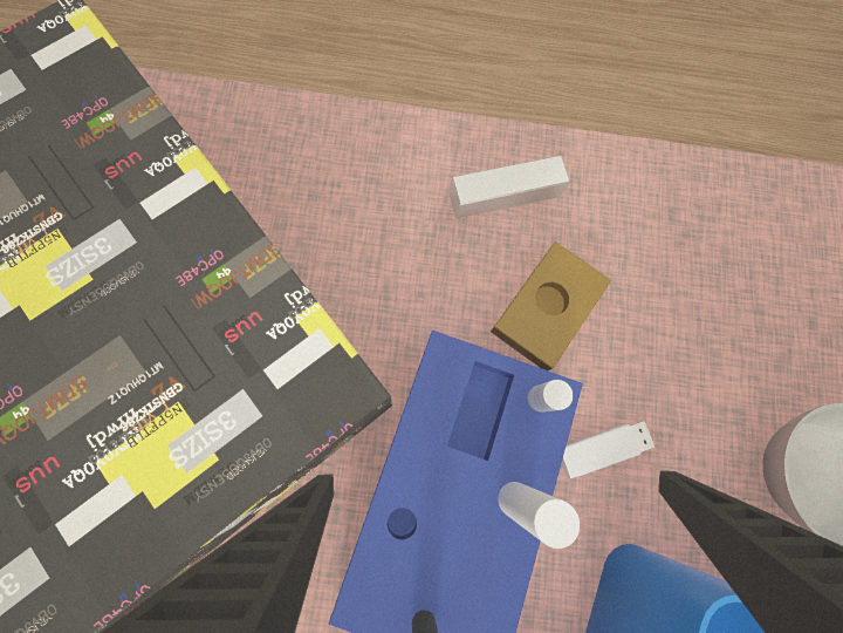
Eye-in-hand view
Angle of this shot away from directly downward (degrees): 13°
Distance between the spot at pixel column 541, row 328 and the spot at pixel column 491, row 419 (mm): 58 millimeters
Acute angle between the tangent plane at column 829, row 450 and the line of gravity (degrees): 90°
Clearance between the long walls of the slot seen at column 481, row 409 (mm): 20 millimeters
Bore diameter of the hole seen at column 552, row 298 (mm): 19 millimeters
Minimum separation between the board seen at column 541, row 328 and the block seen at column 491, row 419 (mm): 7 millimeters
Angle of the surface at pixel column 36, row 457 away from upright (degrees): 90°
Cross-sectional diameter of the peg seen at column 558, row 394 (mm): 12 millimeters
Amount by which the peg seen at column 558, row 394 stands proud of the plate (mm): 25 millimeters
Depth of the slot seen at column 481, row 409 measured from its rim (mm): 12 millimeters
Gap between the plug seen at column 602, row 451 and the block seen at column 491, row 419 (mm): 8 millimeters
